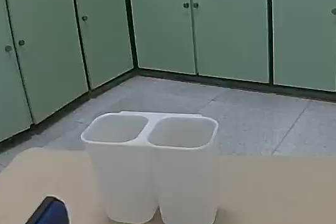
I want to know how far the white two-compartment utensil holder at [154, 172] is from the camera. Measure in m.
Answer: Approx. 0.410m
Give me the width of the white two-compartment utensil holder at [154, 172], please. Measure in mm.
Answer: Approx. 146mm
